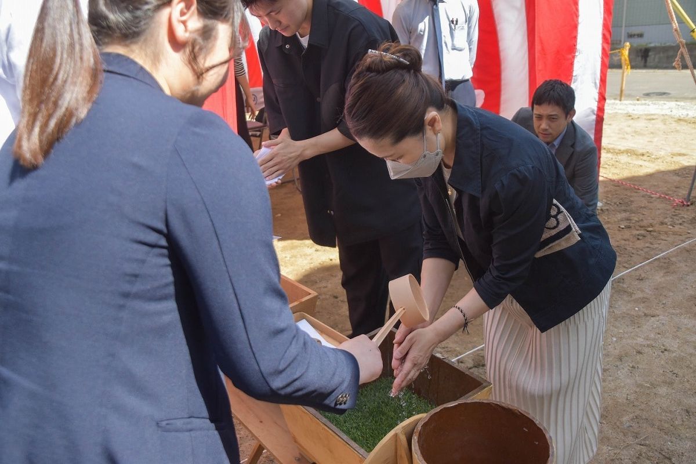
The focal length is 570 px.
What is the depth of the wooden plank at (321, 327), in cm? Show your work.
Edges: (293, 314), (341, 343)
Physical size ~ 21.7 cm
Size in pixels = sqrt((341 - 293)**2 + (343 - 314)**2) = 56 px
Distance = focal length * physical size / size in pixels = 570 * 21.7 / 56 = 220.9 cm
